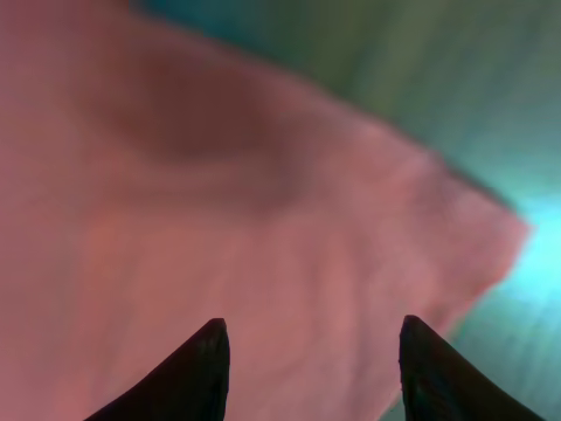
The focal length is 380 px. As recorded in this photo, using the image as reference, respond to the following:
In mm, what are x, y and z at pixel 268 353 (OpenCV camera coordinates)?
(-6, 70, 185)

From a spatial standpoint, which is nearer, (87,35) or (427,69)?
(427,69)

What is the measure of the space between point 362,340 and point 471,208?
76 millimetres

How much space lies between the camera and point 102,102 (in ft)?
0.55

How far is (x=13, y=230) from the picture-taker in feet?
0.65

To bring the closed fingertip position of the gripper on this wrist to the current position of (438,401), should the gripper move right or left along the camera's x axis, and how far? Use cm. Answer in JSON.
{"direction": "right", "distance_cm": 2.1}

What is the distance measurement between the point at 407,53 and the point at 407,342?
101 millimetres

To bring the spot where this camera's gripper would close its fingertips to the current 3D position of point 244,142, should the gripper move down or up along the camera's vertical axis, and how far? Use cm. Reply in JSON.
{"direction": "up", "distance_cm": 6.3}

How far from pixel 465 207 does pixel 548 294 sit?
0.05 meters

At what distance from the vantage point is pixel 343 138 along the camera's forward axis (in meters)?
0.15

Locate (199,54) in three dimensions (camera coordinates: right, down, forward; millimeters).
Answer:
(-32, -62, 152)

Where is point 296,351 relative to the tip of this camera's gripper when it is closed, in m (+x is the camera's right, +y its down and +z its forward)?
(0.000, 0.033, 0.087)

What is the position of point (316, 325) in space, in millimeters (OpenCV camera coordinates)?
(17, 53, 175)

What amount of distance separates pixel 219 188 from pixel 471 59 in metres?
0.11

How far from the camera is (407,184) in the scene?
14.7 centimetres

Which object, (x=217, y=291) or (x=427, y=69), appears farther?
(x=217, y=291)

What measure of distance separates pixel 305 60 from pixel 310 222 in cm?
6.5

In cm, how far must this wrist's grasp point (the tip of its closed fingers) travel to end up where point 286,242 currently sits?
7.5

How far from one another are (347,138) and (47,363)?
20.4 centimetres

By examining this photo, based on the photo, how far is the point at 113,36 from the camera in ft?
0.52

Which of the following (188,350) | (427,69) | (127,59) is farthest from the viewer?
(127,59)

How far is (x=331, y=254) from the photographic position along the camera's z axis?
0.535 feet

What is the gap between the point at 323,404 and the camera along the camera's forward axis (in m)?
0.19

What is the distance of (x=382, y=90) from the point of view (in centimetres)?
13.9

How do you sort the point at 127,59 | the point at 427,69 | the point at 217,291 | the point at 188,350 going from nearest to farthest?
1. the point at 188,350
2. the point at 427,69
3. the point at 127,59
4. the point at 217,291

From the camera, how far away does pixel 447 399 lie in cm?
6.2

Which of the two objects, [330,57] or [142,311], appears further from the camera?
[142,311]
